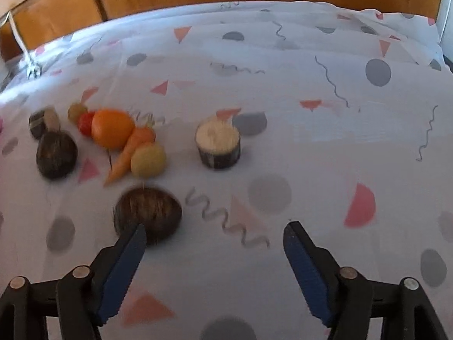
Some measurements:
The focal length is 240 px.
Question: Horizontally speaking, is the yellow-green fruit at (148, 160) between the pale-topped log round and the right edge of the image?
Answer: No

Question: Which way would a fan aimed from the carrot at the pale-topped log round push the air, right or left as seen by the camera?
Answer: Right

Question: If one arm comes in from the left edge of the photo and another from the right, which arm is nearer to the carrot, left or right?
Answer: Left

